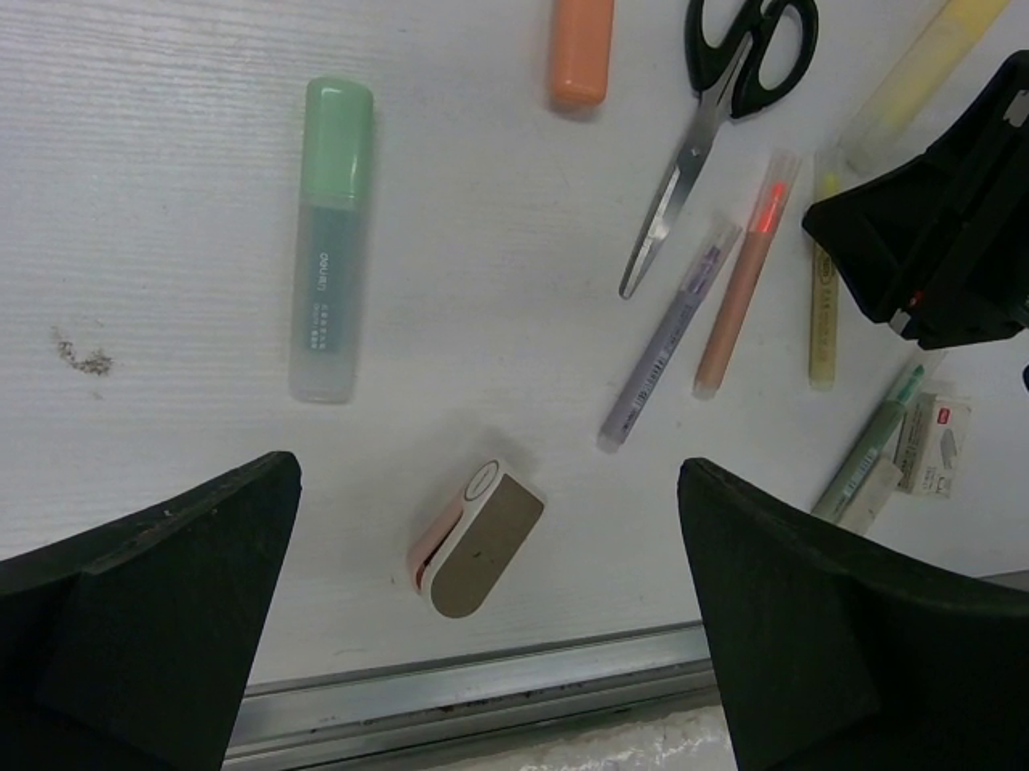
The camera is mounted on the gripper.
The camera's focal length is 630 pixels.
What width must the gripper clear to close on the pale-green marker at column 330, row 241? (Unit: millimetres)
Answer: Just about 24 mm.
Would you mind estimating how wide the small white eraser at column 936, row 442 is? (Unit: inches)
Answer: Around 1.3 in across.
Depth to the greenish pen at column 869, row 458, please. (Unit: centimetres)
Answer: Estimated at 33.6 cm.
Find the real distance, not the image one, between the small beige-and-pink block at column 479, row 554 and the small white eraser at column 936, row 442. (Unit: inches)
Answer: Looks like 10.5 in.
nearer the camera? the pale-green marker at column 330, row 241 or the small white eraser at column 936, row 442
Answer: The nearer one is the pale-green marker.
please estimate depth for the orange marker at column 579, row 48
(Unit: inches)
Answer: 9.6 in or so.
